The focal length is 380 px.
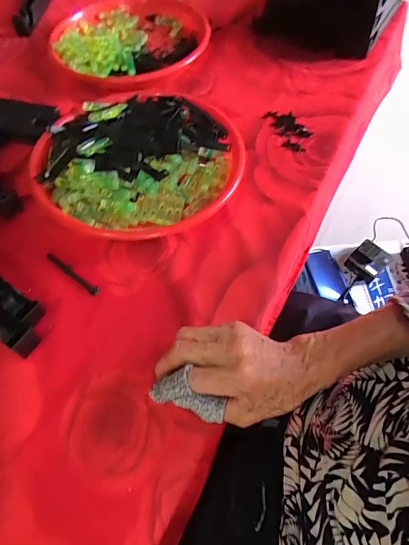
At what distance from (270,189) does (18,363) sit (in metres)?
0.34

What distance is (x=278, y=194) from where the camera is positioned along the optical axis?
0.46 m

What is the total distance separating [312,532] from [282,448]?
0.08m

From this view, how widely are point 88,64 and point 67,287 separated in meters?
0.38

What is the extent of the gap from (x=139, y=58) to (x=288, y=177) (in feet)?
1.00

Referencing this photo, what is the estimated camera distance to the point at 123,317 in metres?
0.38

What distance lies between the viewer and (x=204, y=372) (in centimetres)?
30.1

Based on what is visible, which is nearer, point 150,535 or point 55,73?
point 150,535

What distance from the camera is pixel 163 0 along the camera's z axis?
2.115 ft

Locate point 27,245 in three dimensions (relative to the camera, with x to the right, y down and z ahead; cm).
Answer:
(-20.2, -3.1, 42.9)

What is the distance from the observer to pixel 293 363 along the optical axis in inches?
13.12

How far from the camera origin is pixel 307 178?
1.530 ft

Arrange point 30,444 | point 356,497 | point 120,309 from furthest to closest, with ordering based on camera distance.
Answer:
1. point 120,309
2. point 30,444
3. point 356,497

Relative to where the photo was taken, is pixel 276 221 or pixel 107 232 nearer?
pixel 107 232

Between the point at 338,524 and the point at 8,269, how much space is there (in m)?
0.40

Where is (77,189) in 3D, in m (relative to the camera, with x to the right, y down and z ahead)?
(-0.140, -0.091, 0.414)

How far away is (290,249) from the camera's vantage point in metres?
0.42

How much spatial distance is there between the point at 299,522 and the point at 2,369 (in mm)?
311

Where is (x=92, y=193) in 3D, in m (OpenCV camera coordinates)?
(-0.124, -0.087, 0.416)

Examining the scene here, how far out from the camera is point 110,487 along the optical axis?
30.4cm

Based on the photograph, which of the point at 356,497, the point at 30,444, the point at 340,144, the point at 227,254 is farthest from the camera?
the point at 340,144

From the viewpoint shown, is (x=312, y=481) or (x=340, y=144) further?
(x=340, y=144)

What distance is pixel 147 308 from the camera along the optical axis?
0.39 metres
